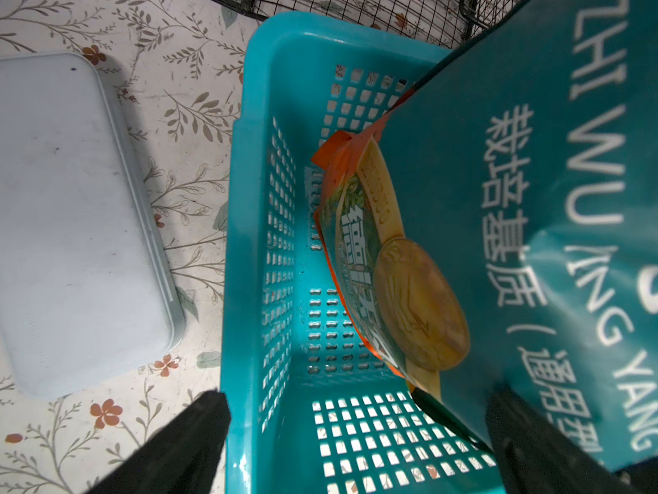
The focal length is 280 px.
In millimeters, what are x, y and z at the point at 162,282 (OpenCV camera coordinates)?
(-115, 23, 205)

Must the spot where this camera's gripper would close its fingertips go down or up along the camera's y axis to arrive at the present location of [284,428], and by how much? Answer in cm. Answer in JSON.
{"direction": "down", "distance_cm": 6.4}

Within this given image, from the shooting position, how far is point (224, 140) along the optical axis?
24.5cm

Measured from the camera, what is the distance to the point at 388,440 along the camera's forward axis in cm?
19.1

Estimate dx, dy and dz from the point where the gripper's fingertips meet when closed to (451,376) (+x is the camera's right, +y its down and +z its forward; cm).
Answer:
(3.5, -0.7, 0.1)

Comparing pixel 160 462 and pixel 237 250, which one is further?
pixel 237 250

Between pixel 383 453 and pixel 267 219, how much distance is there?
0.159 meters

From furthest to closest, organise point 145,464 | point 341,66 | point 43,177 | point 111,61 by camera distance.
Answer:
point 111,61
point 43,177
point 341,66
point 145,464

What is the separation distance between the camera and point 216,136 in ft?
0.799

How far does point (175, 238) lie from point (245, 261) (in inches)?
4.88

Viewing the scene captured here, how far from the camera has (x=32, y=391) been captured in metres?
0.186

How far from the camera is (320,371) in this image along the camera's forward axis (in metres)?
0.243

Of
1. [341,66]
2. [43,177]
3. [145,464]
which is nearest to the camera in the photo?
[145,464]

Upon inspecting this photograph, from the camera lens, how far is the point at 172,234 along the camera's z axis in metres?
0.232

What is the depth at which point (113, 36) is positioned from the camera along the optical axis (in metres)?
0.234

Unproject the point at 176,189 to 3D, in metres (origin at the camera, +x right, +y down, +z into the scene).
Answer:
(-0.122, -0.043, 0.235)

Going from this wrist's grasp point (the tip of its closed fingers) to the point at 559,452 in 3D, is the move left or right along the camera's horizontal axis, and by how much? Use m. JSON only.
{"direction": "right", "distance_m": 0.045}

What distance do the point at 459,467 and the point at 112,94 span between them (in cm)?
34.2

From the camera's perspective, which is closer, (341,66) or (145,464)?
(145,464)

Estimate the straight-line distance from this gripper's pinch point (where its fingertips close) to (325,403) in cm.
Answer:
14.9

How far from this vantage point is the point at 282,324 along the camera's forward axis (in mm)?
195

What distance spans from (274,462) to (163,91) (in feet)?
0.878

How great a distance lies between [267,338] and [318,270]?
101 mm

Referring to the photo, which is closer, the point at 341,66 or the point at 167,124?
the point at 341,66

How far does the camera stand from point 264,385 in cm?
15.4

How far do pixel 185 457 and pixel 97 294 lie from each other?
16.1cm

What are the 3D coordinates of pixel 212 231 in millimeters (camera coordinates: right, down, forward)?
(-95, -12, 238)
